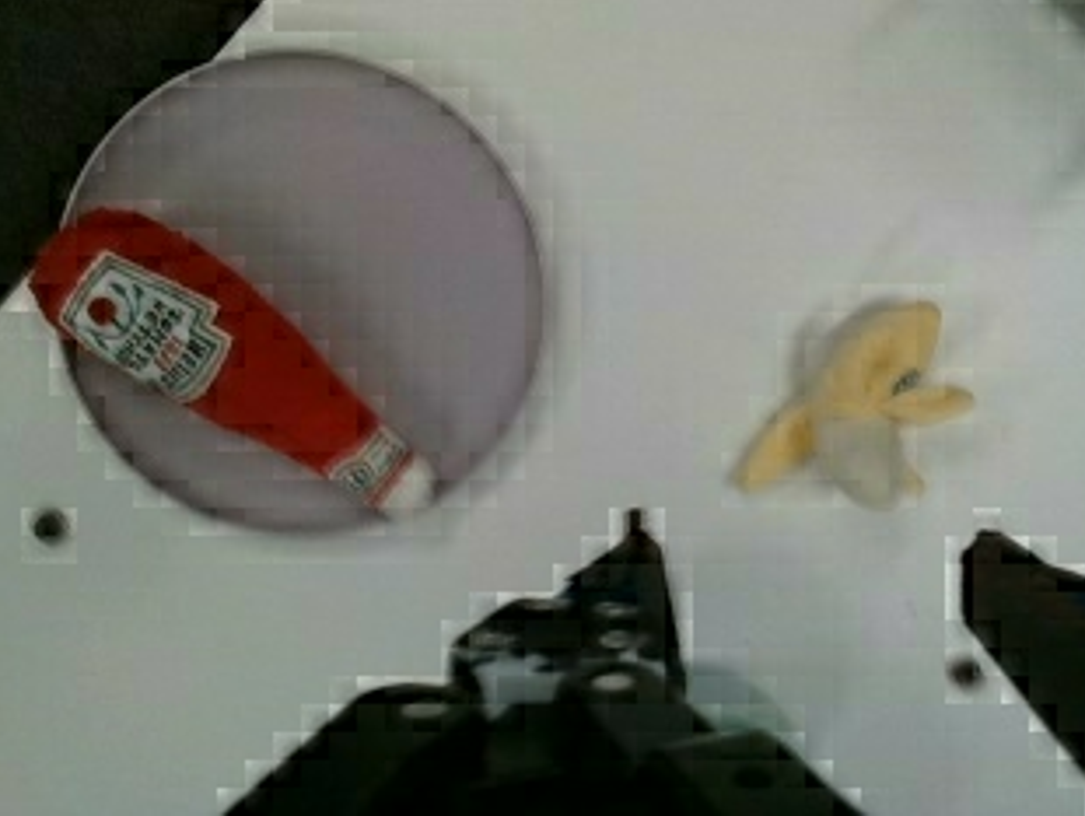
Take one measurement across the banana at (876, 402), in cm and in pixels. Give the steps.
Physical size ≈ 10.7 cm
Edge pixels: (825, 481), (938, 308)
Size in pixels = sqrt((938 - 825)^2 + (481 - 308)^2) = 207 px
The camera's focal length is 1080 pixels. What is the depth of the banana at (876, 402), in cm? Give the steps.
Depth = focal length * physical size / size in pixels = 1080 * 10.7 / 207 = 55.8 cm
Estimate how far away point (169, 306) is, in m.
0.518
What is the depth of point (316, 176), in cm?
55.8
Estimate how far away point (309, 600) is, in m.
0.560
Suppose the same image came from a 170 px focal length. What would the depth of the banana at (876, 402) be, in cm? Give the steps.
Depth = focal length * physical size / size in pixels = 170 * 10.7 / 207 = 8.8 cm
